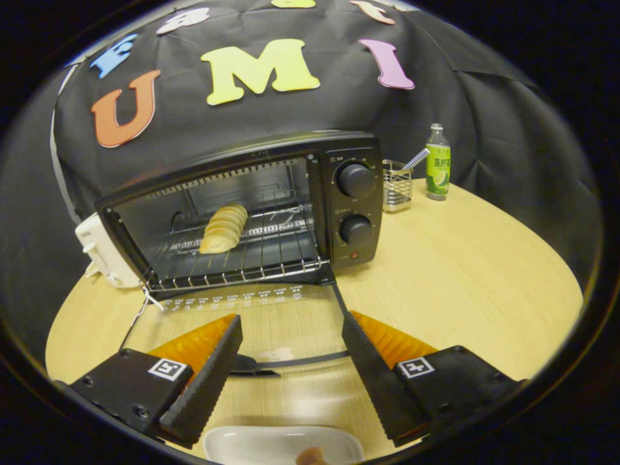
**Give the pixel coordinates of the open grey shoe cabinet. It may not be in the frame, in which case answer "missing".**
missing

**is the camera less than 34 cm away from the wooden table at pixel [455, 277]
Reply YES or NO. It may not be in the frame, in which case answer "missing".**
YES

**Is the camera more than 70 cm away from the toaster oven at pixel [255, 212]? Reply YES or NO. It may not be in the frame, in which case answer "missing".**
NO

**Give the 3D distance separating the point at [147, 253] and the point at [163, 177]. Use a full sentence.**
A straight line from the point at [147, 253] to the point at [163, 177] would be 14.2 cm long.

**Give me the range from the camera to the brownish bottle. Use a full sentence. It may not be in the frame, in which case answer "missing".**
missing

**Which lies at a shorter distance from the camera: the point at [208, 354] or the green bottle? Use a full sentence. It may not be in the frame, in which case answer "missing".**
Looking at the point at [208, 354] and the green bottle, the camera sits closer to the point at [208, 354].

